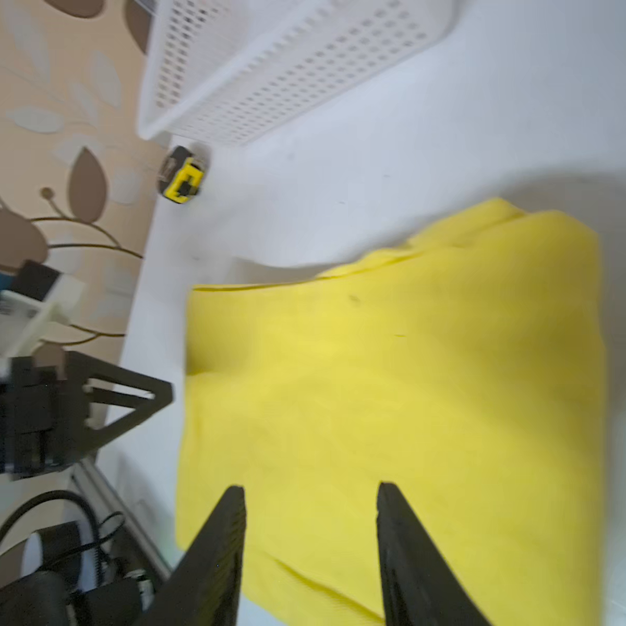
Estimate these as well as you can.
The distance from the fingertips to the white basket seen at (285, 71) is 31 cm.
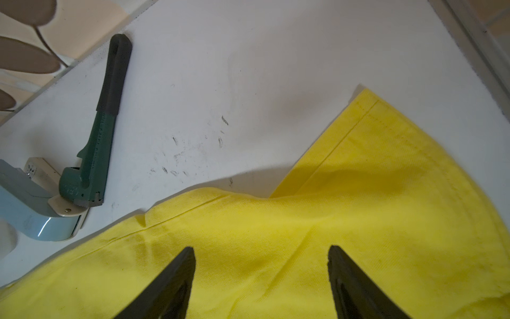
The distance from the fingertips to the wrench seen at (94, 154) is 26 cm.
